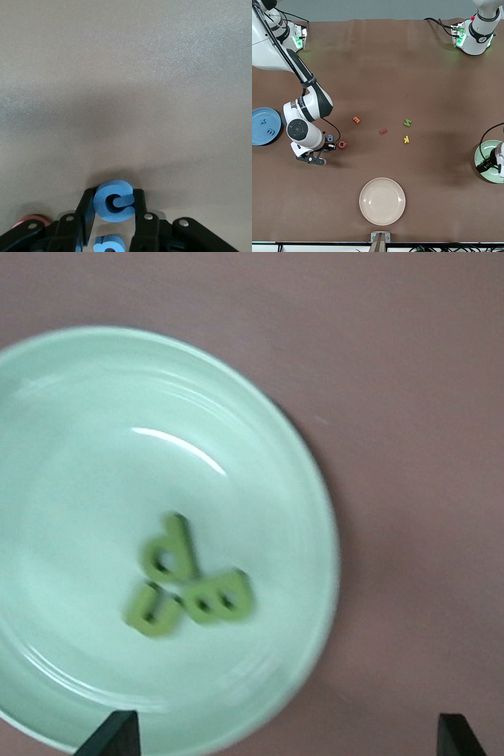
[request] Is the green plate at (2,661) leftward or rightward of the gripper?
[reply] left
[request] How far forward along the tool axis does the green plate at (2,661) sit relative to the gripper's fingertips?
[reply] ~3.4in
